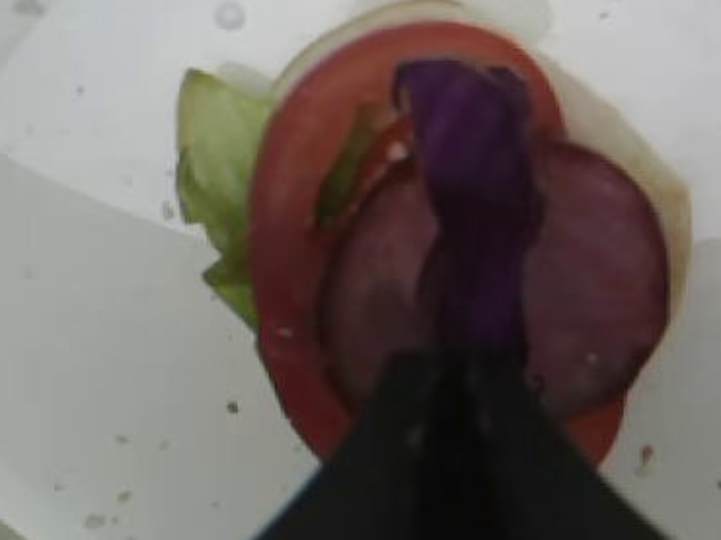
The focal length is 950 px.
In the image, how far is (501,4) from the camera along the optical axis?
18.1 cm

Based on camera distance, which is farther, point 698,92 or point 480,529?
point 698,92

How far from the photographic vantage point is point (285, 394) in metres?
0.176

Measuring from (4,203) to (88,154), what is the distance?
20 millimetres

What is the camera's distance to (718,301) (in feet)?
0.628

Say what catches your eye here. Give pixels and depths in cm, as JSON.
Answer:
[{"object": "meat patty", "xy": [591, 277], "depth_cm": 15.7}, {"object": "tomato slice", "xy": [310, 190], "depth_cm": 16.5}]

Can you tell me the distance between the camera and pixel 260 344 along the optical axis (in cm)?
17.4

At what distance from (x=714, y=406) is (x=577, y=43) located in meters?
0.081

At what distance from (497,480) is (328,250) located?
0.085m

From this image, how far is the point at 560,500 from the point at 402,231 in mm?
81

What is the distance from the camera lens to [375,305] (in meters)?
0.160

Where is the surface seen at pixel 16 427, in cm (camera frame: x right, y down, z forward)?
(-7.2, 3.3, 21.4)

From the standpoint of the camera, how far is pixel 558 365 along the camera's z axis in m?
0.160

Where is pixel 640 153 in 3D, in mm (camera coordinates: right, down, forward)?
(55, -23, 182)

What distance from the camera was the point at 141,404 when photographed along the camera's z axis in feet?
0.689

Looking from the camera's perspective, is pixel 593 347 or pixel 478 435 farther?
pixel 593 347

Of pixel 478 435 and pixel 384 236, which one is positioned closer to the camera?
pixel 478 435

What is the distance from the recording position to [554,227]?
0.156m
